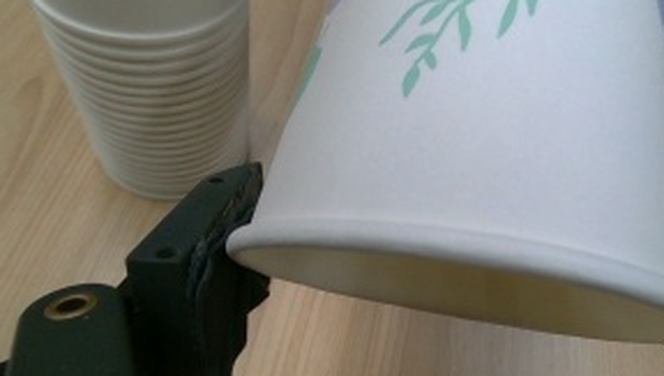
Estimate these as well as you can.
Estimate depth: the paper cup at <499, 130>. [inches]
2.2
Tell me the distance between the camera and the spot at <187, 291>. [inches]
2.8
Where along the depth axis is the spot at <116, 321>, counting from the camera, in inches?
2.6
